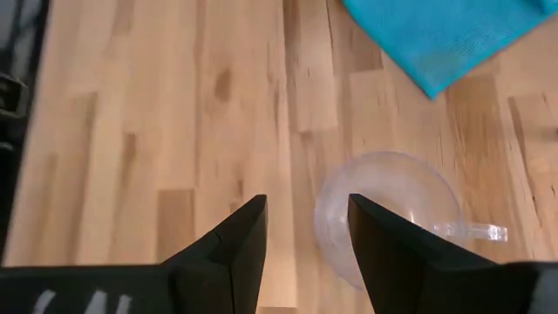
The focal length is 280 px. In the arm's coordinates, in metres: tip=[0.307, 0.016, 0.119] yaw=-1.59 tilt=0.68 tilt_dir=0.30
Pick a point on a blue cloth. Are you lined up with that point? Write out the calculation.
Blue cloth: at (438, 35)
Spot straight below the gripper: (337, 223)
Gap right in the image ≈ 0.097 m
Gap up in the image ≈ 0.158 m
Image right, in the arm's axes = (cos(yaw), sin(yaw)) = (cos(-1.59), sin(-1.59)) = (-0.019, -1.000)
Image up, in the arm's axes = (-sin(yaw), cos(yaw)) = (1.000, -0.019)
Move = gap right × image right + gap up × image up = 0.097 × (-0.019, -1.000) + 0.158 × (1.000, -0.019) = (0.156, -0.100) m
Goal = tip + move = (0.307, 0.016) + (0.156, -0.100) = (0.463, -0.084) m
Length of the move = √(0.156² + (-0.100)²) = 0.185 m
Lined up (within 0.02 m)? 0.185 ≥ 0.02, so no
